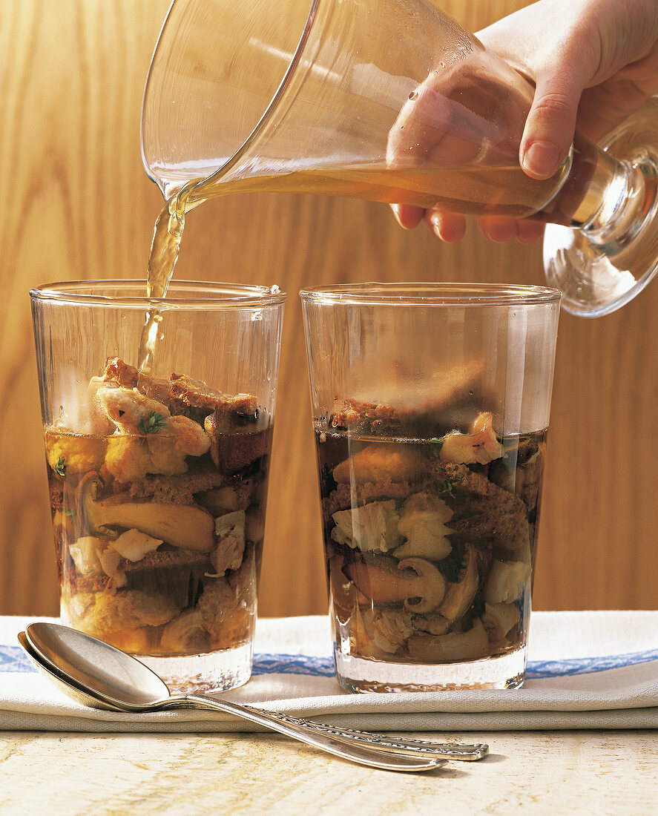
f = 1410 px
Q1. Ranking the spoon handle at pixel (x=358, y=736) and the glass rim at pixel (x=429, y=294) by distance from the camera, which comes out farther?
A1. The glass rim

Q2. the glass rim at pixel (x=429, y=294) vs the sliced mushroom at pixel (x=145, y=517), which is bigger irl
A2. The glass rim

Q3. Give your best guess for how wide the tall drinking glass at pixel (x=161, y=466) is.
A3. 0.075 m

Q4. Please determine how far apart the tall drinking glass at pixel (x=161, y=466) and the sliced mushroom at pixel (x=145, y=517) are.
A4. 0.018 m

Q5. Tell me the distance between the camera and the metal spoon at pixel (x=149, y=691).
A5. 0.461 m

